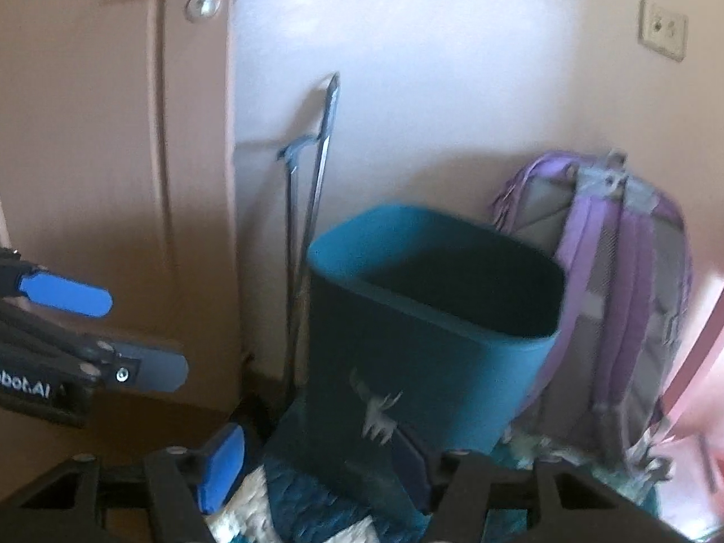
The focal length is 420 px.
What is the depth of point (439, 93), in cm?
57.7
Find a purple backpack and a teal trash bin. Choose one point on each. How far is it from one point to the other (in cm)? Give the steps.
Purple backpack: pixel (611, 230), depth ≈ 48.2 cm
Teal trash bin: pixel (435, 314), depth ≈ 28.6 cm
Difference across the image ≈ 35.9 cm
Depth difference = 48.2 - 28.6 = 19.6 cm
Distance = √(difference across the image² + depth difference²) = √(35.9² + 19.6²) = 40.9 cm
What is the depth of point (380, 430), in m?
0.371
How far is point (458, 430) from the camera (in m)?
0.326
